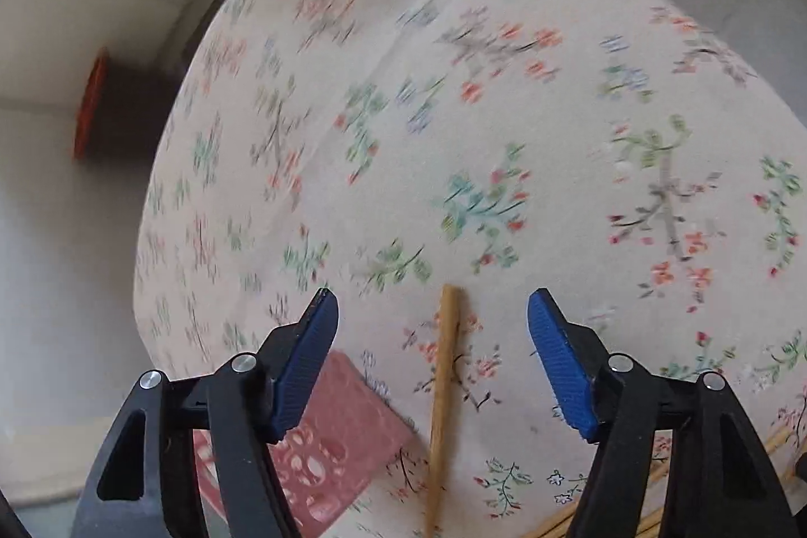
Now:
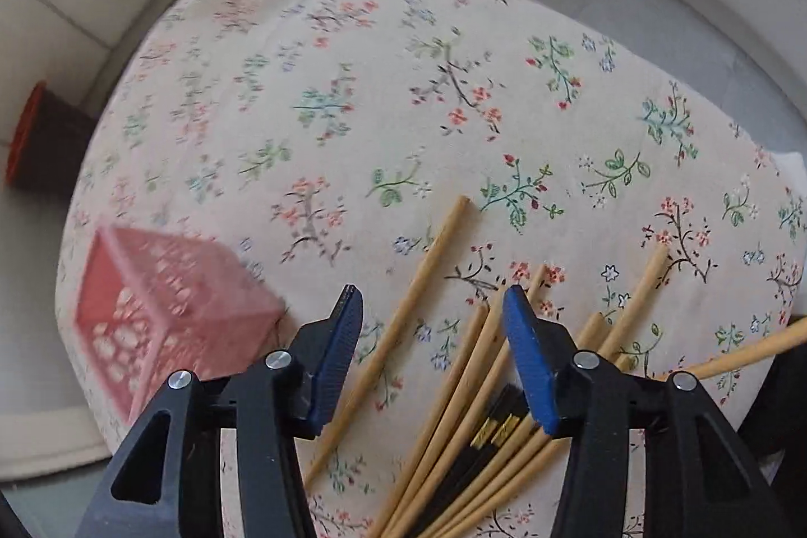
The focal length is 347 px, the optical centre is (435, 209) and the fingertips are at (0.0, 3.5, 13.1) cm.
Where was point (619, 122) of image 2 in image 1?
out of view
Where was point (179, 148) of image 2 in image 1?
[266, 206]
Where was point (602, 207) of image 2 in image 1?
[760, 392]
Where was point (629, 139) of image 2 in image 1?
out of view
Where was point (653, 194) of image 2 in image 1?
[802, 380]
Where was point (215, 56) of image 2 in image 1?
[304, 77]
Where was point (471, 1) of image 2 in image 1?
[696, 68]
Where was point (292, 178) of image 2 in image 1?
[432, 306]
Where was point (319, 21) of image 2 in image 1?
[463, 50]
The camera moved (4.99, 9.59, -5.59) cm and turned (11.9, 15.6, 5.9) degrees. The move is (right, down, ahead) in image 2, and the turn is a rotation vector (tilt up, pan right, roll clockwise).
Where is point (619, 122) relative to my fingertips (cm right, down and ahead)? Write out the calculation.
Same point in image 1: out of view, so can't triangulate
Estimated depth ≈ 17.6 cm
Right of the camera ≈ 10.7 cm
Down from the camera ≈ -5.0 cm
From the fingertips = (right, down, depth) - fingertips = (10.7, -5.0, 17.6) - (0.0, 3.5, 13.1) = (10.7, -8.5, 4.5) cm
If I closed now, would that point be between the fingertips? no
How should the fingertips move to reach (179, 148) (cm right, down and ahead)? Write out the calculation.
Same point in image 1: (266, 206)
Lens distortion: too large to triangulate
Estimated depth ≈ 21.3 cm
Right of the camera ≈ -20.1 cm
Down from the camera ≈ -4.7 cm
From the fingertips = (right, down, depth) - fingertips = (-20.1, -4.7, 21.3) - (0.0, 3.5, 13.1) = (-20.1, -8.2, 8.2) cm
If I closed now, would that point be between the fingertips? no
